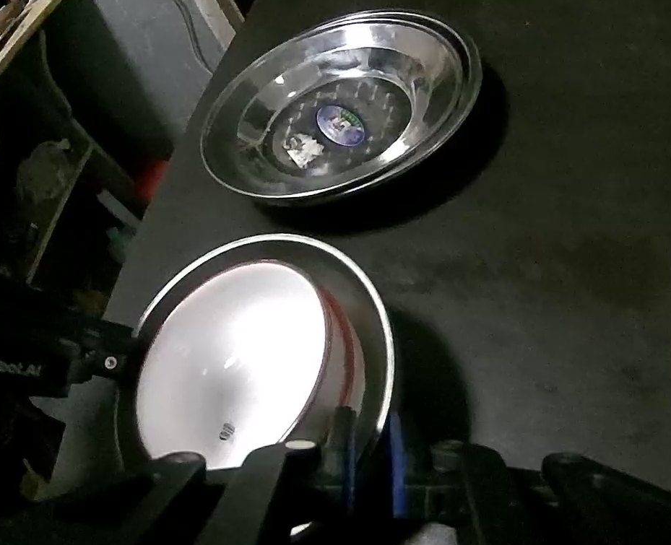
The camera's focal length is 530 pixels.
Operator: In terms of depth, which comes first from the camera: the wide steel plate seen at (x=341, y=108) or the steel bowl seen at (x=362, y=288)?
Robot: The steel bowl
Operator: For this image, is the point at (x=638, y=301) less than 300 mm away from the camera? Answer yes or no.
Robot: Yes
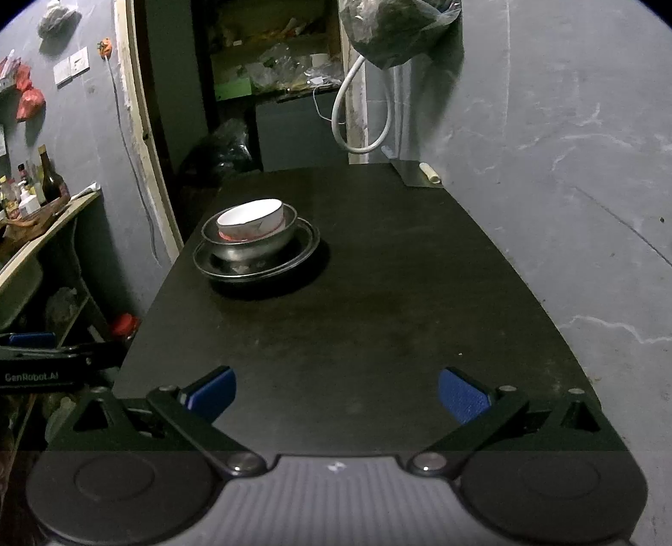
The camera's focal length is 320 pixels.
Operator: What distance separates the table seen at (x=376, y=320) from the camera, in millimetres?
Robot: About 327 mm
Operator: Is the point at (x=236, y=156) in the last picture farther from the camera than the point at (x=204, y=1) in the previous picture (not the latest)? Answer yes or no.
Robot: Yes
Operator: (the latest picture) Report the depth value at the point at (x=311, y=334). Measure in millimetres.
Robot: About 318 mm
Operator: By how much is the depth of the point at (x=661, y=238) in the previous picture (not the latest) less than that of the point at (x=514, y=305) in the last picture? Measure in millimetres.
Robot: 109 mm
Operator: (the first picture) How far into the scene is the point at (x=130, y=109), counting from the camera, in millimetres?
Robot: About 1281 mm
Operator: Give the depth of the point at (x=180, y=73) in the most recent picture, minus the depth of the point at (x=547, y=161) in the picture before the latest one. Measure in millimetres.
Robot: 1282 mm
